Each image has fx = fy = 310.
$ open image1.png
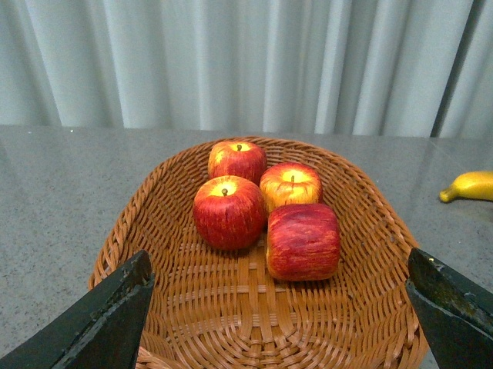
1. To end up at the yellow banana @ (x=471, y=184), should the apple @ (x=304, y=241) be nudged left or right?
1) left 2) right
2
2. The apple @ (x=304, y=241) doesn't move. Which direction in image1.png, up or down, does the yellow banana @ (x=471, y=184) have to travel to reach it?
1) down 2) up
1
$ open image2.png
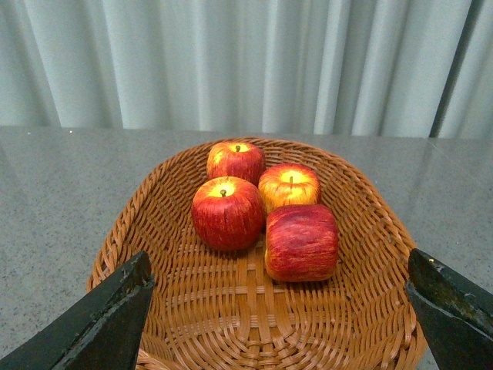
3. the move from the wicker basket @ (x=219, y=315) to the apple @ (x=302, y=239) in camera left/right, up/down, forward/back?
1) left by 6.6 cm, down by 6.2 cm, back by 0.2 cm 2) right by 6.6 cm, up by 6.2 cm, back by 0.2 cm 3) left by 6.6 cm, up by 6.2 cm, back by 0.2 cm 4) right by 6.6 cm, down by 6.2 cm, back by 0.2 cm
2
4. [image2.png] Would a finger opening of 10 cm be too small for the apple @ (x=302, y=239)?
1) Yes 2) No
2
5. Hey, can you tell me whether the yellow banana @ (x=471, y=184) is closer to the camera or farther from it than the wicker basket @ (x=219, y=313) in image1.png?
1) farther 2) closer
1
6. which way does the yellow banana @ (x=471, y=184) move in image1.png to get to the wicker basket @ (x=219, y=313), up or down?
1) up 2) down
2
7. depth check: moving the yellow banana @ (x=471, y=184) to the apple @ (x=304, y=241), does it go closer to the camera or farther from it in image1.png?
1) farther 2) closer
2
